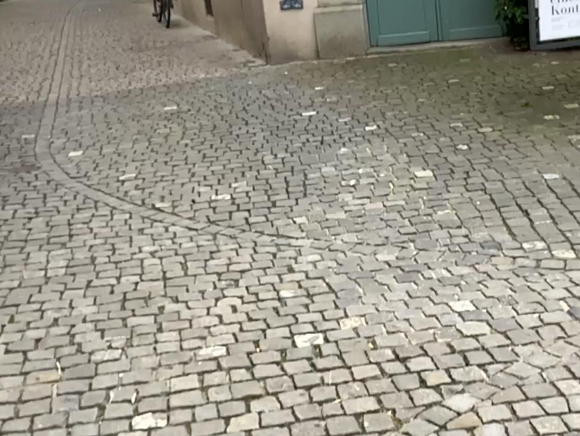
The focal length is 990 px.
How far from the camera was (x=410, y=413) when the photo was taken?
3045 mm

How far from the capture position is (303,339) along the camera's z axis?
3.65 m

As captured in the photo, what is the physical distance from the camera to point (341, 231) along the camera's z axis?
4888 mm

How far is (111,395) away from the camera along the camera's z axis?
3.34 m

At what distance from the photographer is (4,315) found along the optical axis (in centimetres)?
413

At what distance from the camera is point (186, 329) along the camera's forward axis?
3.83 m

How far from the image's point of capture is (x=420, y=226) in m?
4.85
